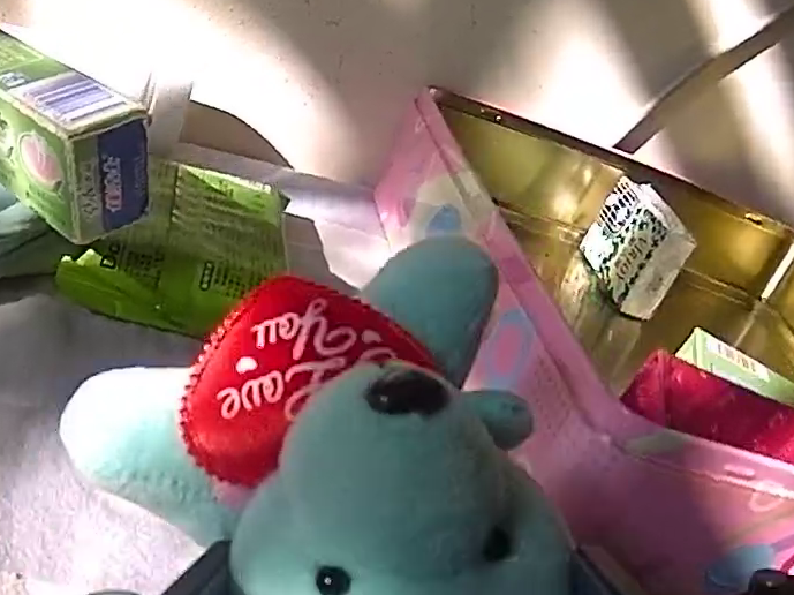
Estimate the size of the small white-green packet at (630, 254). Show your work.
Physical size ~ 6.8 cm
Edge pixels: (603, 300), (664, 199)
Size in the image = sqrt((664 - 603)**2 + (300 - 199)**2) = 118 px
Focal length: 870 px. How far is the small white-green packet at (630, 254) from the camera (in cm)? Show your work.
Distance from the camera = focal length * physical size / size in the image = 870 * 6.8 / 118 = 50.1 cm
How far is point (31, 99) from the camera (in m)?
0.245
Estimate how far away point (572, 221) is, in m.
0.532
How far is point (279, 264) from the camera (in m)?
0.322
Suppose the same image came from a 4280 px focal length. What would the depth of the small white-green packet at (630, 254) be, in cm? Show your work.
Distance from the camera = focal length * physical size / size in the image = 4280 * 6.8 / 118 = 246.6 cm
